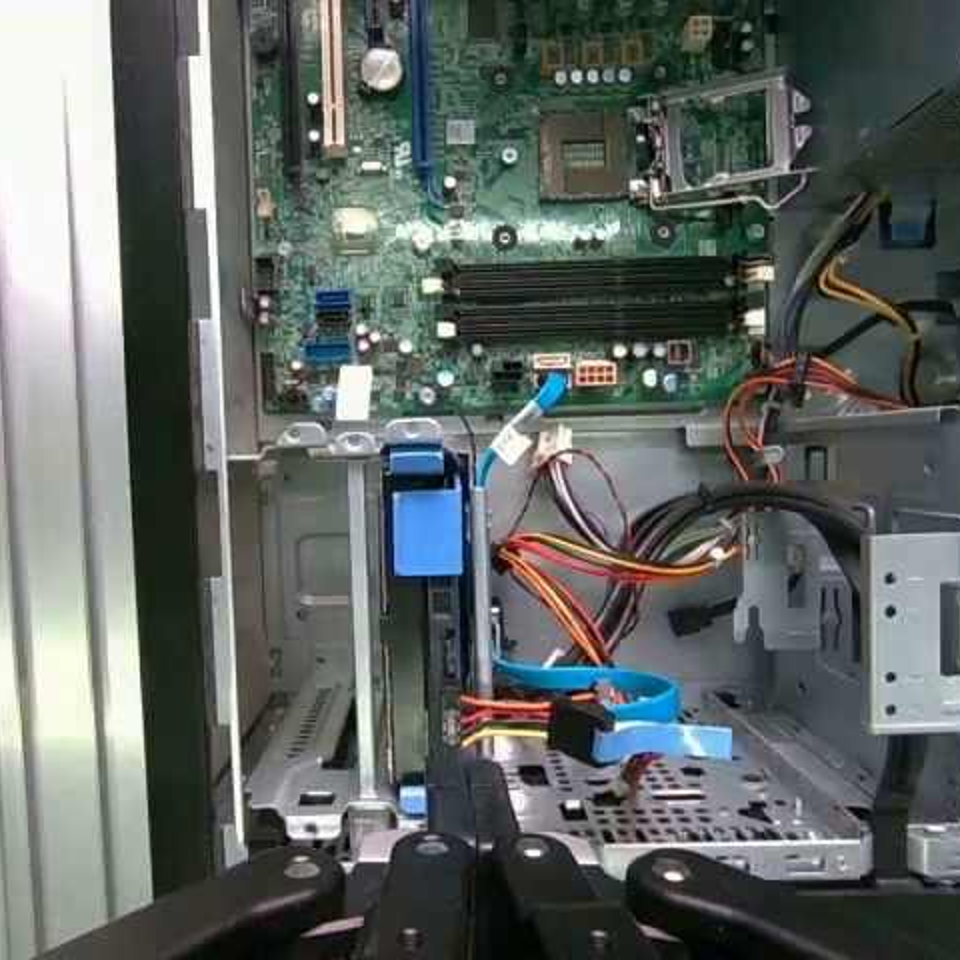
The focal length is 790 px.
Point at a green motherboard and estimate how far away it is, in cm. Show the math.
Location: (459, 241)
Edge pixels: (255, 208), (763, 208)
Size in pixels = 763 - 255 = 508 px
True size ~ 23.8 cm
Depth = focal length * true size / size in pixels = 790 * 23.8 / 508 = 37.0 cm
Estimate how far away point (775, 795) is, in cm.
28.7
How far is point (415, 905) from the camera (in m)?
0.10
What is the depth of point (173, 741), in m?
0.23
